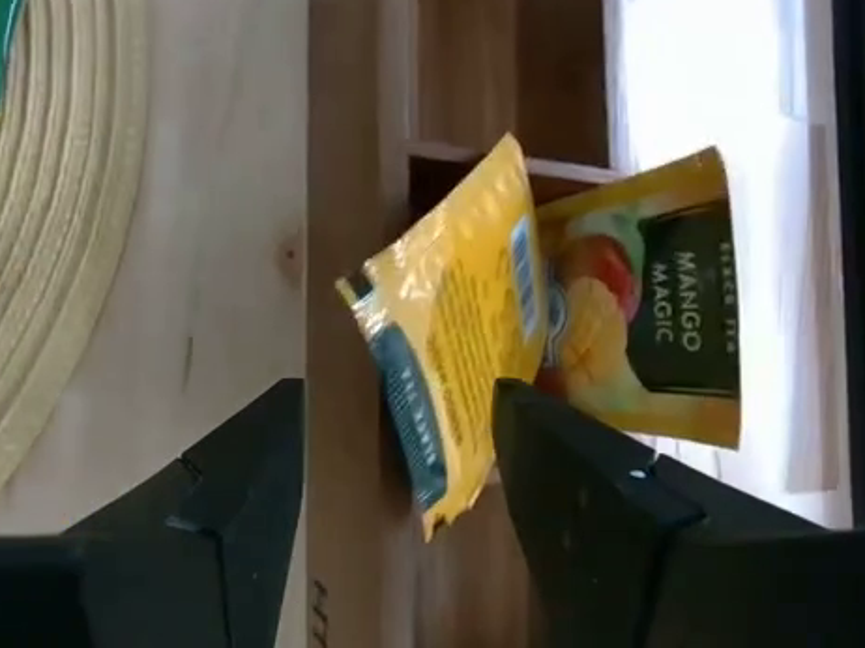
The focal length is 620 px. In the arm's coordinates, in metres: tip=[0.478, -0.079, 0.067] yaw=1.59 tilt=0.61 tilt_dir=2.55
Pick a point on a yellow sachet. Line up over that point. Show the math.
Yellow sachet: pixel (452, 339)
Going straight down, the gripper lands at: (402, 415)
Offset right in the picture ≈ 0.012 m
Offset up in the picture ≈ 0.014 m
Picture right, in the arm's axes = (cos(yaw), sin(yaw)) = (cos(1.59), sin(1.59)) = (-0.019, 1.000)
Picture up, in the arm's axes = (-sin(yaw), cos(yaw)) = (-1.000, -0.019)
Move = offset right · picture right + offset up · picture up = 0.012 · (-0.019, 1.000) + 0.014 · (-1.000, -0.019) = (-0.014, 0.012) m
Target = tip + move = (0.478, -0.079) + (-0.014, 0.012) = (0.464, -0.067) m
Length of the move = √((-0.014)² + 0.012²) = 0.018 m
Lined up before the move (within 0.02 m)? 0.018 < 0.02, so yes
